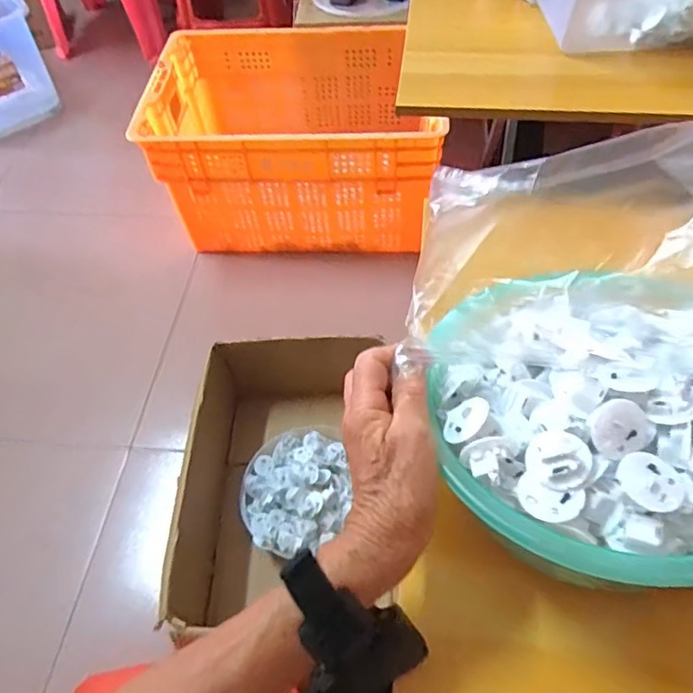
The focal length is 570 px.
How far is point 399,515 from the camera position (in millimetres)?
311

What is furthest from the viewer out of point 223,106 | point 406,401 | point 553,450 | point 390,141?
point 223,106

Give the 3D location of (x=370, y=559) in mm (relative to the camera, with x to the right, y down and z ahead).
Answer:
(13, 115, 311)

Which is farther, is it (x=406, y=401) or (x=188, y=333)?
(x=188, y=333)

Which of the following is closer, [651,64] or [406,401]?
[406,401]

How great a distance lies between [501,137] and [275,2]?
940mm

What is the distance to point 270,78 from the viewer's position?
131.7cm

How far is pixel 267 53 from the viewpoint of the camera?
50.24 inches

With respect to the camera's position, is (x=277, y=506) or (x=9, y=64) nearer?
(x=277, y=506)

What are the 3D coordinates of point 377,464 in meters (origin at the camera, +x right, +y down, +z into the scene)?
(0.017, 0.066, 0.323)

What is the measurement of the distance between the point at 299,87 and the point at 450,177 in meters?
1.032

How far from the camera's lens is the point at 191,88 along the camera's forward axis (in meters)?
1.283

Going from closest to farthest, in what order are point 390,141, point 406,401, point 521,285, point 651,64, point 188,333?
point 406,401
point 521,285
point 651,64
point 390,141
point 188,333

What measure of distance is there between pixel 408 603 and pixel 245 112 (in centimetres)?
125.3

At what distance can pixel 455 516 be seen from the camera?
41.2 centimetres

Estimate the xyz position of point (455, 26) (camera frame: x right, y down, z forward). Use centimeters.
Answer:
(16.9, -49.3, 88.4)

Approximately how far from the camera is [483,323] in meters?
0.412

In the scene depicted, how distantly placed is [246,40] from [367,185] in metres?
0.470

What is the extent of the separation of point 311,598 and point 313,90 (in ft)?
4.178

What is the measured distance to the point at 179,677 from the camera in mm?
300

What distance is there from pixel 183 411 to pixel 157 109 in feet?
1.988

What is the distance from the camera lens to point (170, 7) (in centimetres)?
168.1

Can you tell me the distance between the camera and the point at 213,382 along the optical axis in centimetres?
94.2
